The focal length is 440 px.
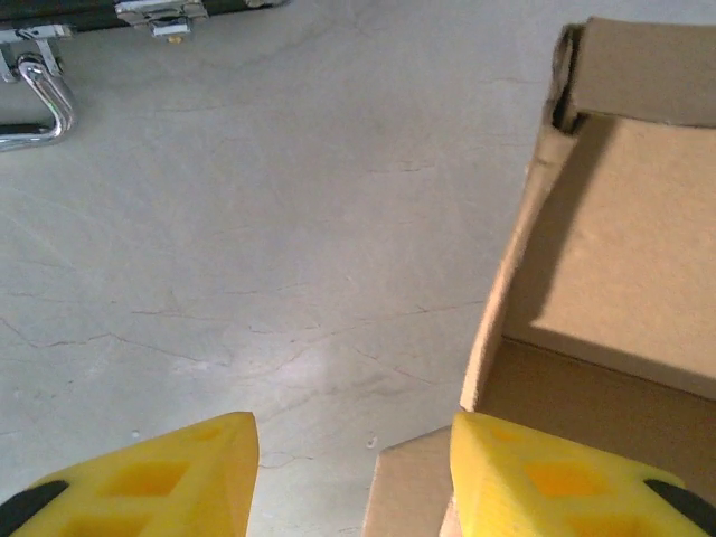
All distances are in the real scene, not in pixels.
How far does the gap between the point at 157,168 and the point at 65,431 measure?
5.86 inches

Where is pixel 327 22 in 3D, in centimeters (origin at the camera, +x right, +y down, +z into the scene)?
(-1.1, -11.0, 19.4)

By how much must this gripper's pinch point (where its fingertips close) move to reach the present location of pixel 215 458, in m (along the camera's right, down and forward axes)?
(-0.023, -0.005, -0.023)

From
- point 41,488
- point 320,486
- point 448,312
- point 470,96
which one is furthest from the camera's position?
point 320,486

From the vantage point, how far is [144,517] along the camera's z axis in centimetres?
5.7

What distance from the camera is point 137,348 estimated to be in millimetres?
224

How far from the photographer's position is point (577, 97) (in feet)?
0.260

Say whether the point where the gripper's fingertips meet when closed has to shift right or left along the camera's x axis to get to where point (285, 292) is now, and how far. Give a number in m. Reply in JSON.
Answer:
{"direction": "left", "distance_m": 0.035}

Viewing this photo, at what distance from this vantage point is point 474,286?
25.3 centimetres

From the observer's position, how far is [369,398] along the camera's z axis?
26.3cm

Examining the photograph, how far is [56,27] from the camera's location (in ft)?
0.476

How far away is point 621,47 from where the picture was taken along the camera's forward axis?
8.0cm

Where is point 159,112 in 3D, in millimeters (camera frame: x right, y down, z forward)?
(-84, -69, 192)

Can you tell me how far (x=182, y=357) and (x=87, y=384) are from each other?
0.049m

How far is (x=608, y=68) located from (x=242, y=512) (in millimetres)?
107

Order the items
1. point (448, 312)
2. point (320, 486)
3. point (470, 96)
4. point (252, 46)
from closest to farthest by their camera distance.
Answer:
point (252, 46) → point (470, 96) → point (448, 312) → point (320, 486)

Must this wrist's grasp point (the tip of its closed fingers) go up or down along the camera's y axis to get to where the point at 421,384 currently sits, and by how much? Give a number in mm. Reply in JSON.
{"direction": "down", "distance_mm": 34}

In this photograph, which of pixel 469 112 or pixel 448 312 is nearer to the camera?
pixel 469 112

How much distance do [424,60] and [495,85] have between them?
39 millimetres

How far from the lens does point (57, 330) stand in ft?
0.696

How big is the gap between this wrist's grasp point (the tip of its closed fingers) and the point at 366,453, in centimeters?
20.0

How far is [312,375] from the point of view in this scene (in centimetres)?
25.0

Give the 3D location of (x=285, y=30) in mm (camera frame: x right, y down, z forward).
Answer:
(-29, -105, 192)

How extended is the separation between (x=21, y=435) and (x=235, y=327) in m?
0.123

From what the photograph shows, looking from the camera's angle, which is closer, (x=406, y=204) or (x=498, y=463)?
(x=498, y=463)

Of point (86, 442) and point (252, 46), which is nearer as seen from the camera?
point (252, 46)

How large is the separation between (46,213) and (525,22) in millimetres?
242
